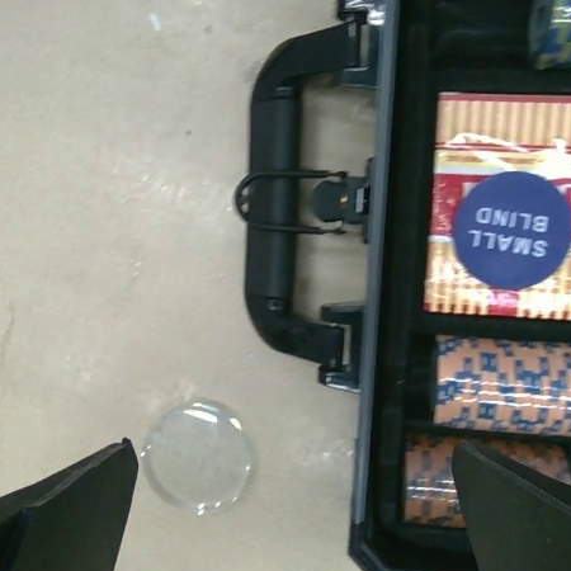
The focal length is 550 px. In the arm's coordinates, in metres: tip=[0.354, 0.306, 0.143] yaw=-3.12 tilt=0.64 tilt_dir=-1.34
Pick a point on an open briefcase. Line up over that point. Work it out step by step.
Open briefcase: at (385, 382)
Where the gripper would land: (326, 374)
Error right in the picture: about 0.025 m
Error up in the picture: about -0.004 m
Picture right, in the arm's axes = (cos(yaw), sin(yaw)) = (cos(-3.12), sin(-3.12)) = (-1.000, -0.022)
Picture up, in the arm's axes = (-sin(yaw), cos(yaw)) = (0.022, -1.000)
Move = error right * picture right + error up * picture up = 0.025 * (-1.000, -0.022) + (-0.004) * (0.022, -1.000) = (-0.025, 0.003) m
Goal = tip + move = (0.354, 0.306) + (-0.025, 0.003) = (0.329, 0.309) m
Distance to move = sqrt((-0.025)^2 + 0.003^2) = 0.025 m
Lined up already (within 0.02 m)? 0.025 >= 0.02, so no
